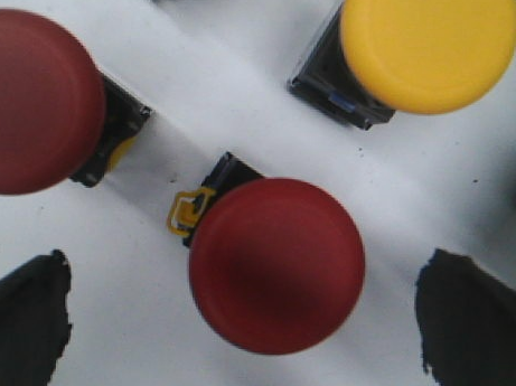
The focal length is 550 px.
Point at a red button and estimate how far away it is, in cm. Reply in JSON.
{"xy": [9, 101], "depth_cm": 11.1}
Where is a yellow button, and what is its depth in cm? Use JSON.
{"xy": [430, 21], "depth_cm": 11.6}
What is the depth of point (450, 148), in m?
0.196
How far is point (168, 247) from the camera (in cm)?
19.0
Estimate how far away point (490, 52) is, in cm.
11.8
